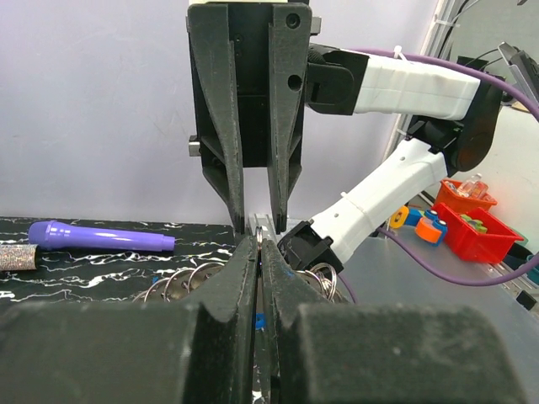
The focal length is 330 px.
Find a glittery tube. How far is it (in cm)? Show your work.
Pixel: (18, 257)
Edge pixels: (18, 245), (18, 270)
Apparent size = 270 − 245 = 25 px
Real size ≈ 3.8 cm
Distance from the camera = focal length × real size / apparent size = 330 × 3.8 / 25 = 50.2 cm
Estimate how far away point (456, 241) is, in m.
0.75
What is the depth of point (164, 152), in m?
0.63
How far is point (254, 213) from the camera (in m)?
0.75
